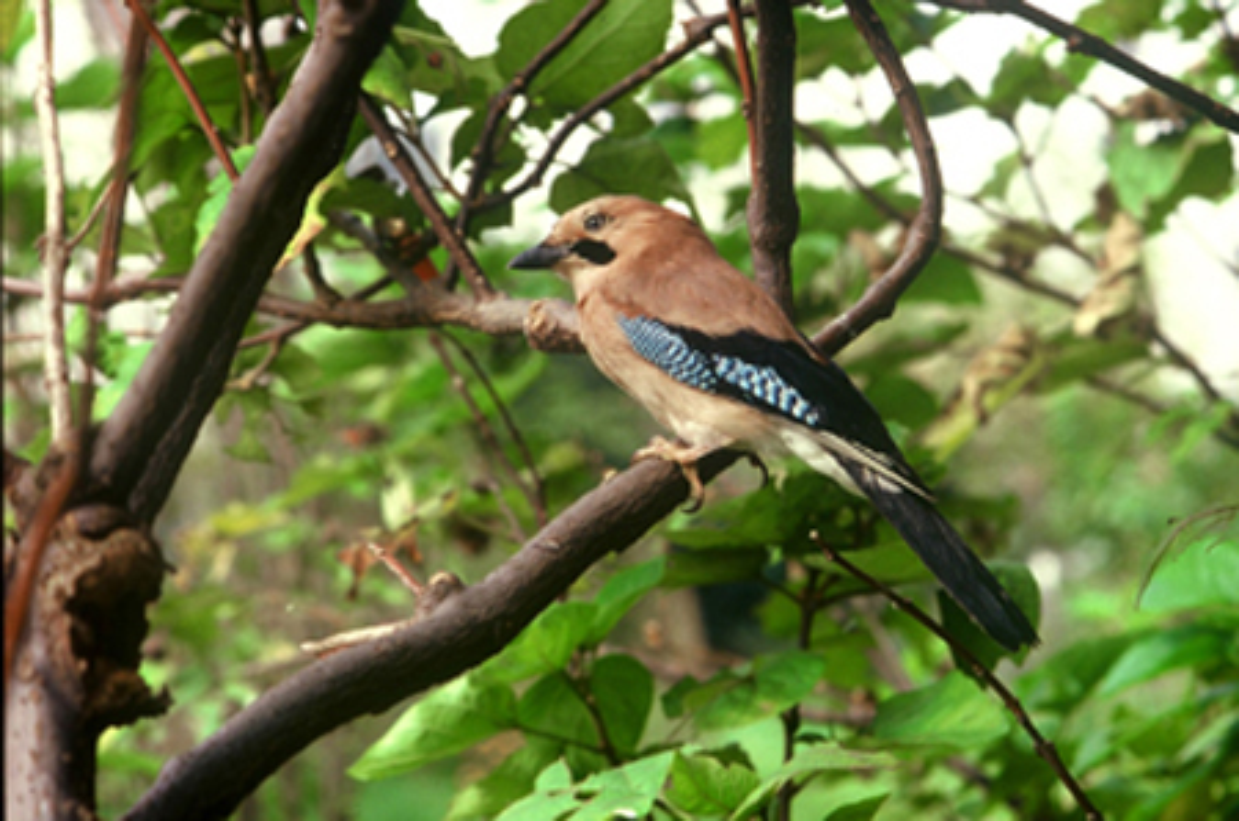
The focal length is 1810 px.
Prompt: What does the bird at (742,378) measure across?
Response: 9.0 cm.

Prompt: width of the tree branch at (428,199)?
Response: 0.9 cm.

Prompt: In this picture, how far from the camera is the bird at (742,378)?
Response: 88.9 cm.

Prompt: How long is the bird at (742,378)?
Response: 31.5 cm.

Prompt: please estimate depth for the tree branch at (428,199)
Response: 88.4 cm.

